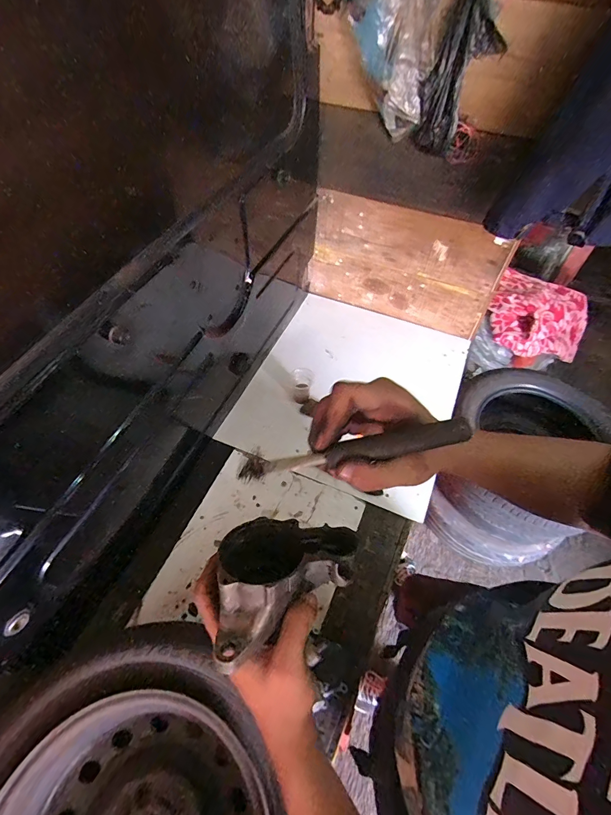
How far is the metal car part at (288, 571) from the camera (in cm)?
30.0
